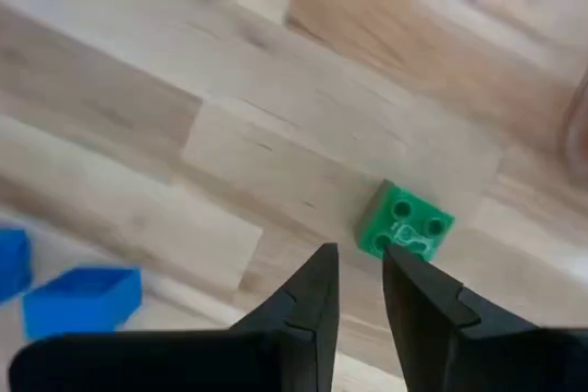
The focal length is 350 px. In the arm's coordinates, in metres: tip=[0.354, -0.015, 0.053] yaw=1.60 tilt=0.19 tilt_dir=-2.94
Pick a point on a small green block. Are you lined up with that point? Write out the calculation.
Small green block: pixel (405, 222)
Where the gripper would land: (357, 210)
Offset right in the image ≈ 0.020 m
Offset up in the image ≈ -0.002 m
Image right, in the arm's axes = (cos(yaw), sin(yaw)) = (cos(1.60), sin(1.60)) = (-0.029, 1.000)
Image up, in the arm's axes = (-sin(yaw), cos(yaw)) = (-1.000, -0.029)
Move = offset right × image right + offset up × image up = 0.020 × (-0.029, 1.000) + (-0.002) × (-1.000, -0.029) = (0.001, 0.020) m
Target = tip + move = (0.354, -0.015) + (0.001, 0.020) = (0.355, 0.005) m
Length of the move = √(0.001² + 0.020²) = 0.02002 m
Lined up (within 0.02 m)? 0.02002 ≥ 0.02, so no
